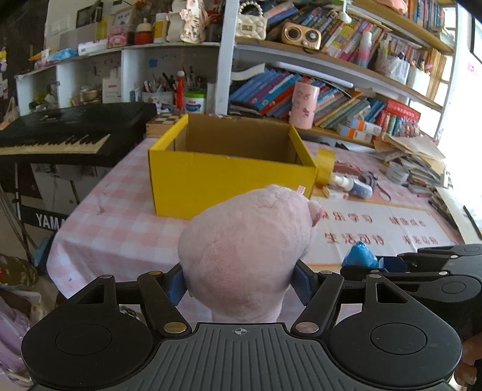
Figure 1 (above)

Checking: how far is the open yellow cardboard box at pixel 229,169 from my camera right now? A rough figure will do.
Maybe 0.29 m.
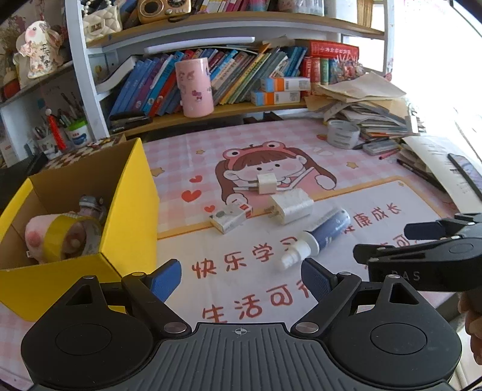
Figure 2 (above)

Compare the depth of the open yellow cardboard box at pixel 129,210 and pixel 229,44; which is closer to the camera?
The open yellow cardboard box at pixel 129,210.
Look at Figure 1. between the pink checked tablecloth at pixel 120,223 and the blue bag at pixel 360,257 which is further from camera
The more distant is the pink checked tablecloth.
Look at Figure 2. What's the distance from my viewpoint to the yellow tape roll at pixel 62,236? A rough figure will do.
About 0.20 m.
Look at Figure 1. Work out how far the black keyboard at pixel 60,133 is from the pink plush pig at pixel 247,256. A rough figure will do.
Roughly 0.84 m in a straight line.
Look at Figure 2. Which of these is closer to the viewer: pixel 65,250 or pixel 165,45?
The closer one is pixel 65,250.
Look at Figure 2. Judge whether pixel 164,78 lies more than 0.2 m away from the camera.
Yes
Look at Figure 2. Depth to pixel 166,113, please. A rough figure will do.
Roughly 0.61 m.
